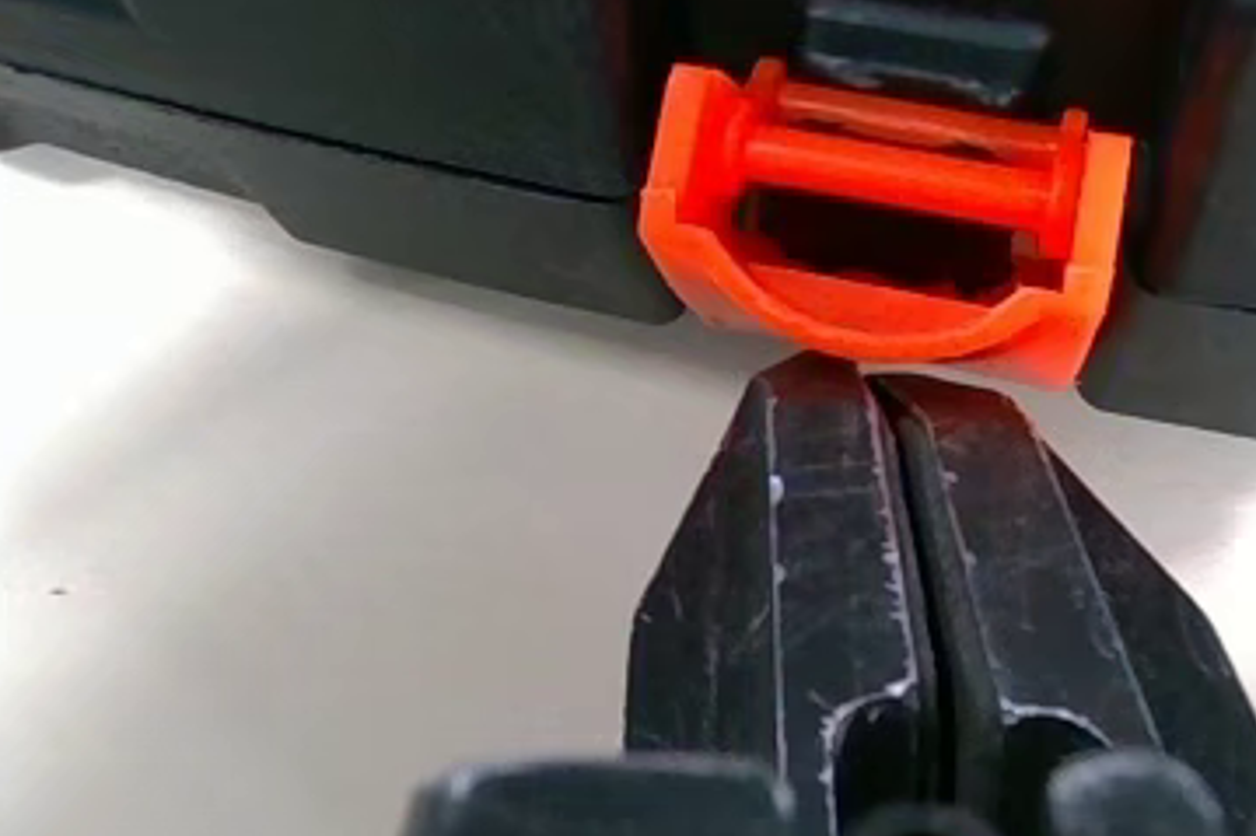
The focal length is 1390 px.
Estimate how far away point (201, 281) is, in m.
0.133
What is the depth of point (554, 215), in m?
0.095
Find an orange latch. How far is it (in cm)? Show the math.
Pixel: (1047, 187)
Endpoints: (648, 183), (1114, 260)
Size in the image = sqrt((1114 - 648)^2 + (260 - 183)^2) = 472 px
Physical size: about 2.6 cm
Distance = focal length * physical size / size in the image = 1390 * 2.6 / 472 = 7.7 cm
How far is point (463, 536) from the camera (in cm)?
11.9
